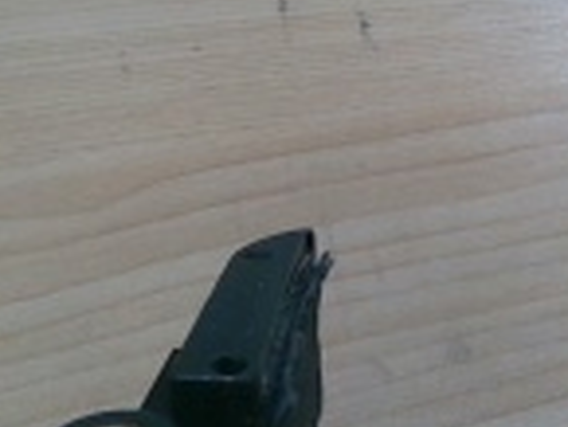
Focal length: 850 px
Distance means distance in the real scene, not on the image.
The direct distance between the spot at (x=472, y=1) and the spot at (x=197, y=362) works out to 7.4 in.
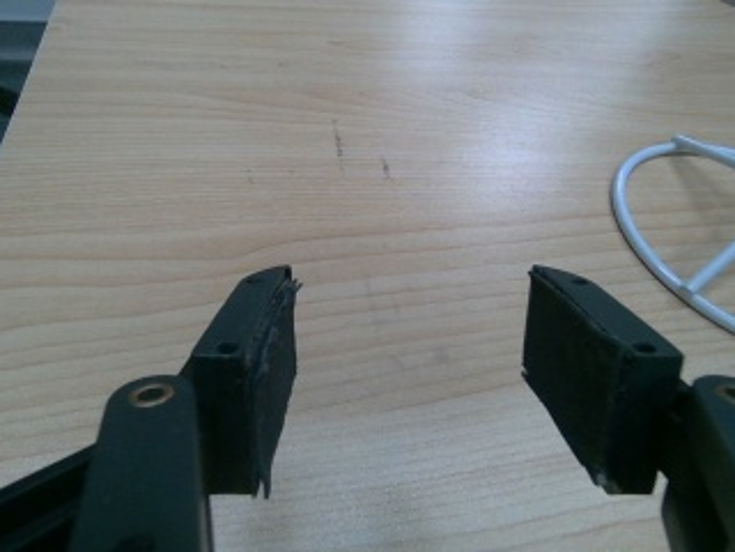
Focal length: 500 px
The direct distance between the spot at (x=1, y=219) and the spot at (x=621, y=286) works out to 10.0 in.
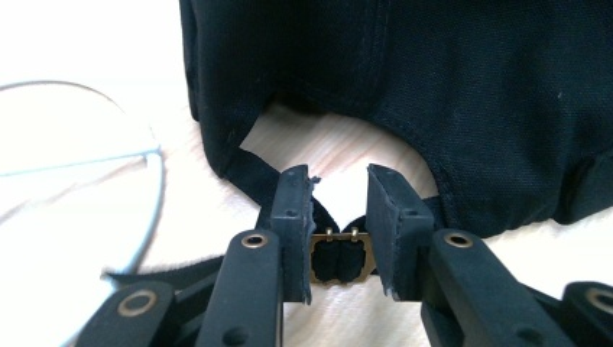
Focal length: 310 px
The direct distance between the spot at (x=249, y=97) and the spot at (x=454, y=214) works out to 3.4 in.
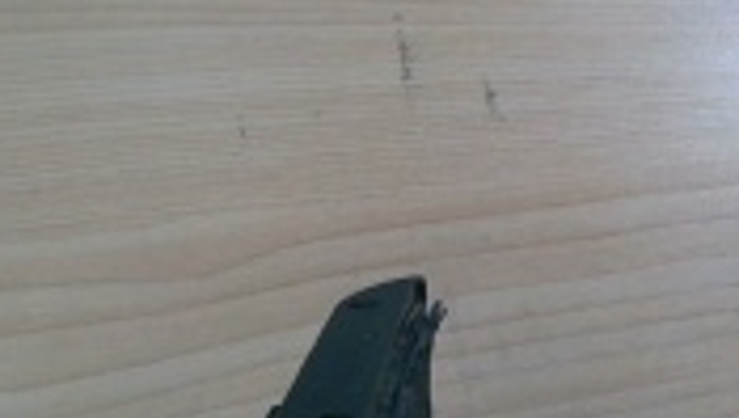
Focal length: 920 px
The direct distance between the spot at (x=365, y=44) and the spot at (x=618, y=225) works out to 3.6 in.
